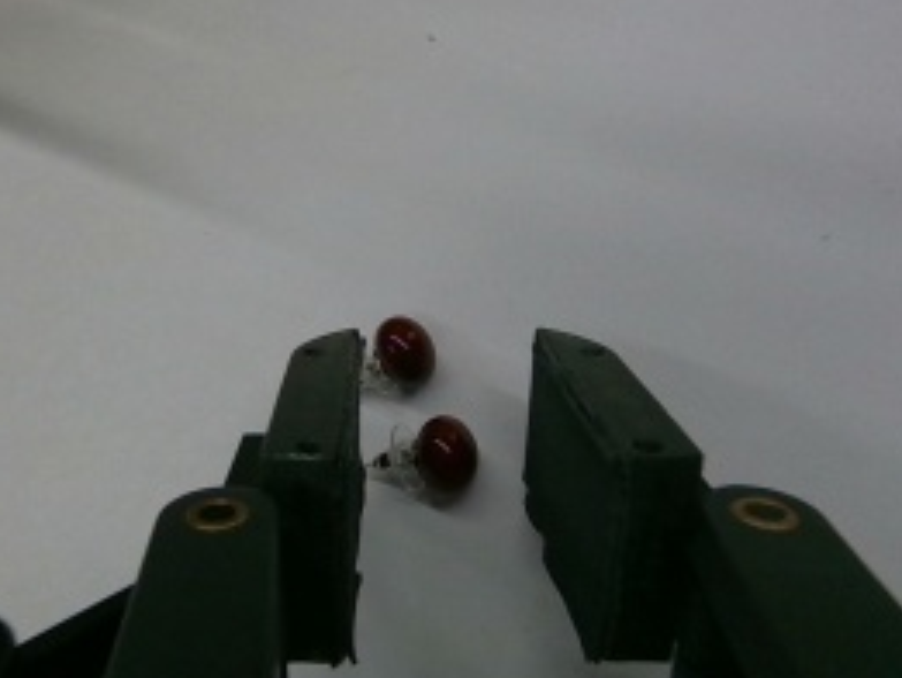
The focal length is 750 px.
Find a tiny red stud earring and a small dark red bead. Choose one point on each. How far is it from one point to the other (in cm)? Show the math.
Tiny red stud earring: at (426, 465), depth ≈ 11.2 cm
Small dark red bead: at (402, 337), depth ≈ 11.7 cm
Gap across the image ≈ 1.9 cm
Depth gap = 11.7 − 11.2 = 0.5 cm
Straight-line distance = √(gap across the image² + depth gap²) = √(1.9² + 0.5²) = 2.0 cm
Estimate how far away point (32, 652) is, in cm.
6.0
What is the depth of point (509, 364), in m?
0.123
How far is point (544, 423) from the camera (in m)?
0.089
